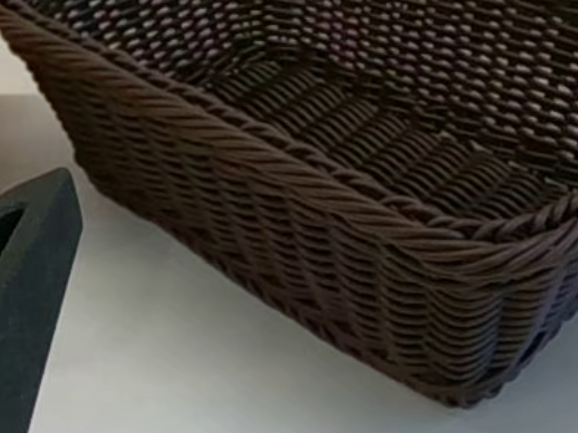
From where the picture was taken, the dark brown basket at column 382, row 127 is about 47.6 centimeters away.
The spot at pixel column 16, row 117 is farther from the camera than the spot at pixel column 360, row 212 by 23.7 centimeters.
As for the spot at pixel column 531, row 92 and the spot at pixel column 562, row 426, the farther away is the spot at pixel column 531, row 92.
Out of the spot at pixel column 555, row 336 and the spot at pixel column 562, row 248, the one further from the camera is the spot at pixel column 555, row 336.
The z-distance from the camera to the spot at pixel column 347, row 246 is 31.0 centimeters.
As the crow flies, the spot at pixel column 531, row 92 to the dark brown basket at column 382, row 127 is 7.8 centimeters.
